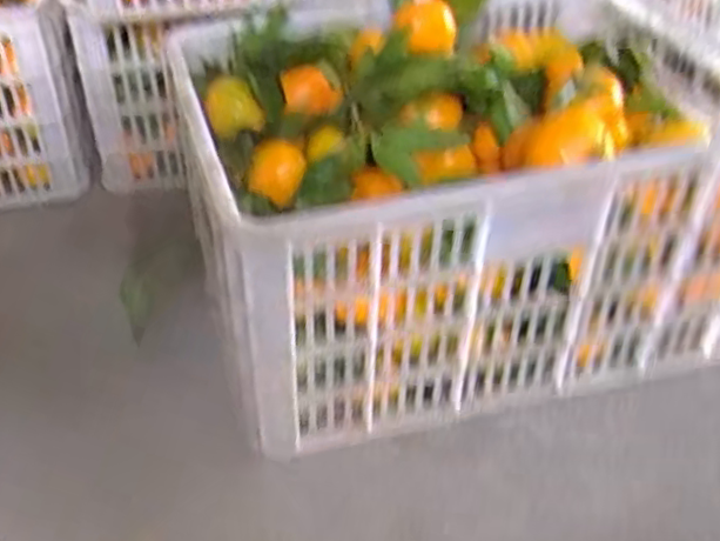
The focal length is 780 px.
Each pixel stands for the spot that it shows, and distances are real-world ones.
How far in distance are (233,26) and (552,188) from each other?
1.206 feet

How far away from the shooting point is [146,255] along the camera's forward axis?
911 mm

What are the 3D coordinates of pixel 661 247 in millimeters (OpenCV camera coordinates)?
(240, -20, 680)

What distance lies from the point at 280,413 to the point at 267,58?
358mm

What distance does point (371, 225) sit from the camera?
557 millimetres

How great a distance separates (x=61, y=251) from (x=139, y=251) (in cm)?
11.7

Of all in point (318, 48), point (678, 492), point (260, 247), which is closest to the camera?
point (260, 247)

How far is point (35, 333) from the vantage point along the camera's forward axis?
885mm

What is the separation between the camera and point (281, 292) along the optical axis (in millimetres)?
572

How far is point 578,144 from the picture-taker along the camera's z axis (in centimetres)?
61.2

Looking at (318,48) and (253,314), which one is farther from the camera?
(318,48)

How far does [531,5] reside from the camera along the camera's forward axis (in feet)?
2.896

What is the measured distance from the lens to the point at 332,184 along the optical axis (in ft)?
2.210

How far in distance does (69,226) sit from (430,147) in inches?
20.50

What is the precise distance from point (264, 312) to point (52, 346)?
0.395 meters

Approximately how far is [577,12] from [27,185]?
686mm

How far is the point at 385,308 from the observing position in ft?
2.085

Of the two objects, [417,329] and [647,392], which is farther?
[647,392]

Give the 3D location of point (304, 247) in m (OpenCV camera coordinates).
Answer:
(-0.040, -0.016, 0.546)

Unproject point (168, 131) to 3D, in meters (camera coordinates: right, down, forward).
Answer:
(-0.234, -0.170, 0.920)

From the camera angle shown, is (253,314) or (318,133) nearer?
(253,314)

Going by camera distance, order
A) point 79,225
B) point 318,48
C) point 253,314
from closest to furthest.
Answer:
1. point 253,314
2. point 318,48
3. point 79,225

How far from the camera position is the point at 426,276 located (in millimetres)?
616
